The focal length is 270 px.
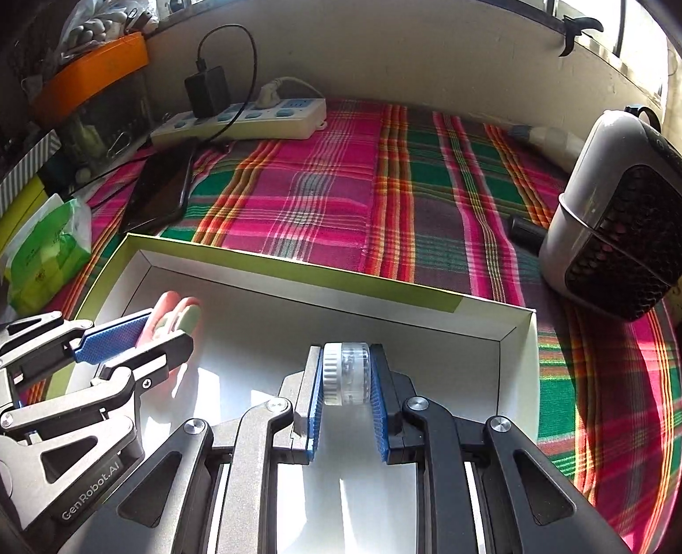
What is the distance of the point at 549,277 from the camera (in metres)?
0.14

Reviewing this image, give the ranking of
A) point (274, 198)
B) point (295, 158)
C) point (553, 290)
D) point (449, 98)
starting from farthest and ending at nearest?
point (449, 98) > point (295, 158) > point (274, 198) > point (553, 290)

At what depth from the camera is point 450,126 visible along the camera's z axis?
0.29 metres

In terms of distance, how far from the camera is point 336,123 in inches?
11.32

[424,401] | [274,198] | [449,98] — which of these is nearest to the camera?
[424,401]

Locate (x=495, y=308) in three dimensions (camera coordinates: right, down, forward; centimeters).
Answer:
(6.8, 1.3, 10.6)

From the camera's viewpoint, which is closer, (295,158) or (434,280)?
(434,280)

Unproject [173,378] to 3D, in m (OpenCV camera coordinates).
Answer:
(-0.092, 0.055, 0.121)

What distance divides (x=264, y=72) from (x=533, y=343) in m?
0.46

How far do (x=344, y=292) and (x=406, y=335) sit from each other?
0.127ft

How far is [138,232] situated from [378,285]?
0.21 m

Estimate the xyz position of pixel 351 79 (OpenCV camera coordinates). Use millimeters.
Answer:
(15, -288, 320)

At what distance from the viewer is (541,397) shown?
109 millimetres

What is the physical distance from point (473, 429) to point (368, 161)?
22.6 centimetres

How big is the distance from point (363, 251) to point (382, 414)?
110 millimetres

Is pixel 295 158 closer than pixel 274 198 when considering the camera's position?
No

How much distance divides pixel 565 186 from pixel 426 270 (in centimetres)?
24.4

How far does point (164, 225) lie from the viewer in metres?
0.19

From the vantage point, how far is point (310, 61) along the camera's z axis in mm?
303

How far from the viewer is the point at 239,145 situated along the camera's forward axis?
0.867 ft

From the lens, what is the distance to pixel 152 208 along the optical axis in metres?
0.20

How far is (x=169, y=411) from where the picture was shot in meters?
0.11

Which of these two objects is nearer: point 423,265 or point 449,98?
point 423,265
